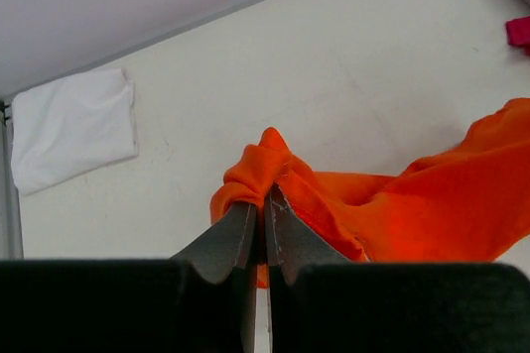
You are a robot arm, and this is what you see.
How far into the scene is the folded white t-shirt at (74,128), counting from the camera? About 65.3 centimetres
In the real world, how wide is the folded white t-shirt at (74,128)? About 21.4 centimetres
